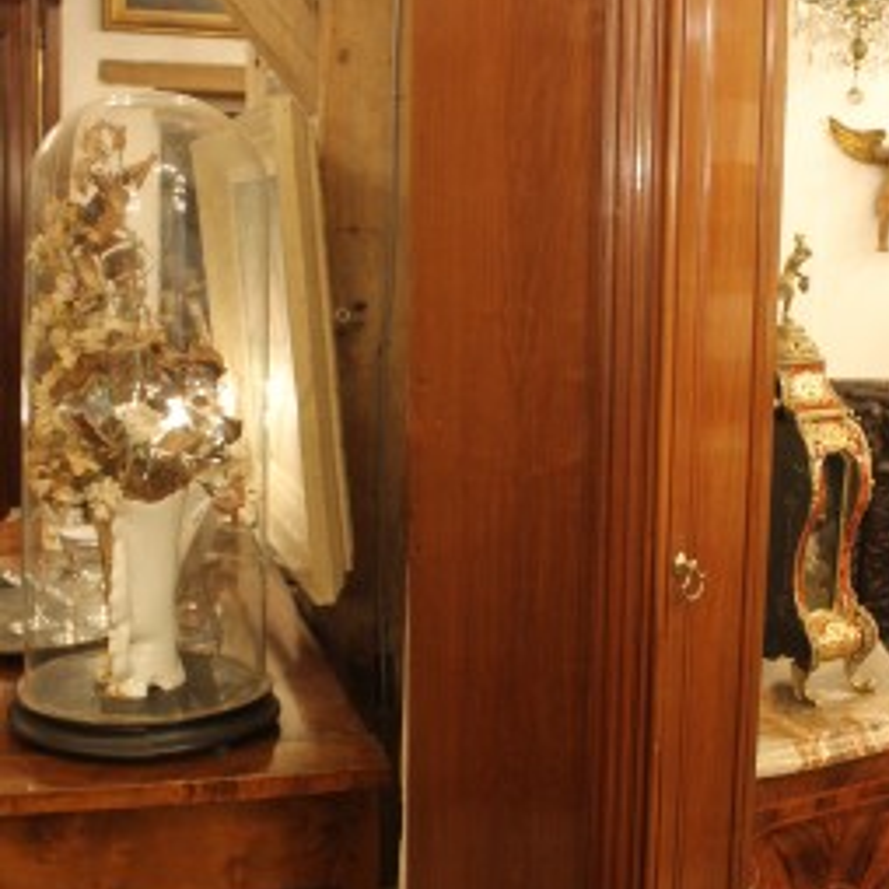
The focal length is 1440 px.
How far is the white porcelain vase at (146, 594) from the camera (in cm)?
171.0
